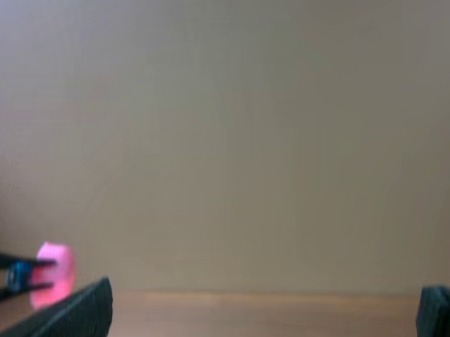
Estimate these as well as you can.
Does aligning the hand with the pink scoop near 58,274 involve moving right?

Nope

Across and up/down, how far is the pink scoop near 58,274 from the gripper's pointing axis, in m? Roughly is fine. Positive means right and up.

(-0.25, -0.19)

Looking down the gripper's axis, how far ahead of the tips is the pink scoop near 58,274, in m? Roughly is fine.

0.22

